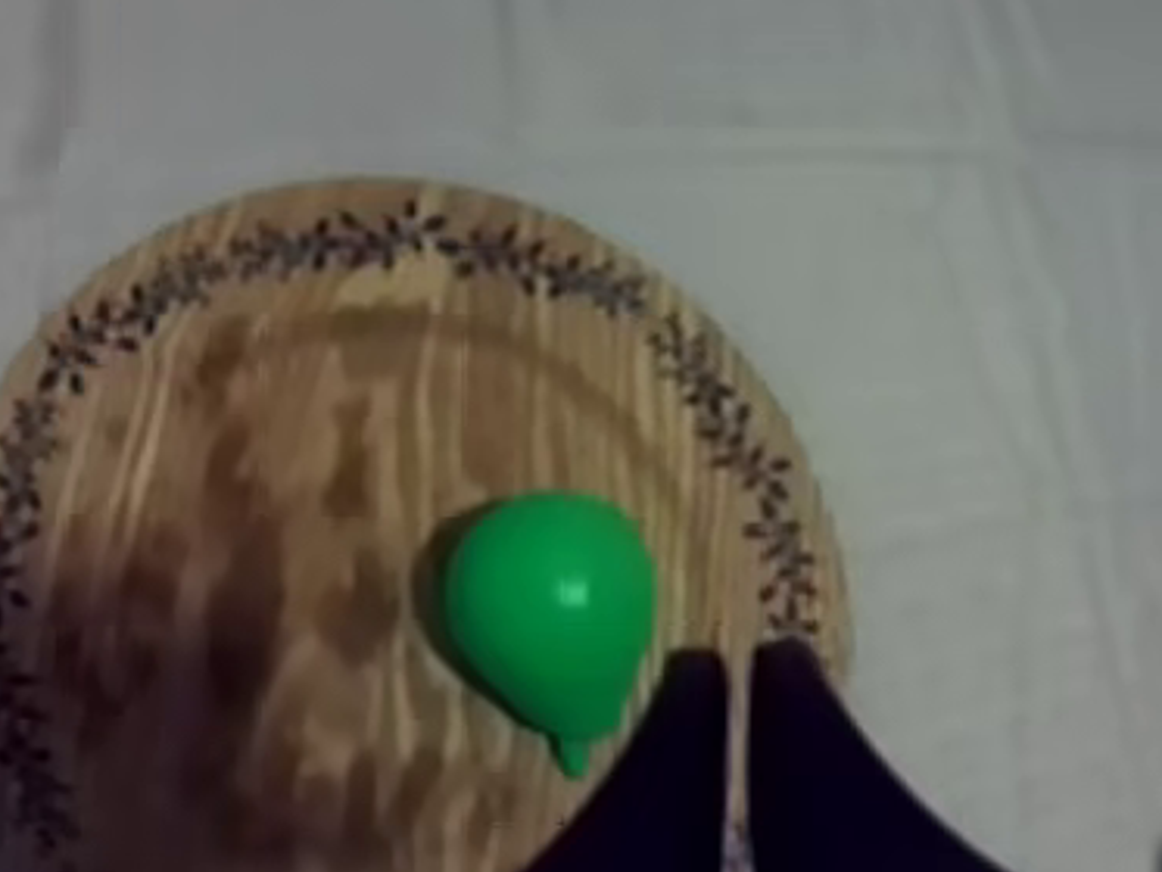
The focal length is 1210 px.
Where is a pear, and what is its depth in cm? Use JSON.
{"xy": [546, 608], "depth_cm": 39.4}
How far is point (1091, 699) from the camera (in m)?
0.51
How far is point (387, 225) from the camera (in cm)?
46.7
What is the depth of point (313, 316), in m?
0.45
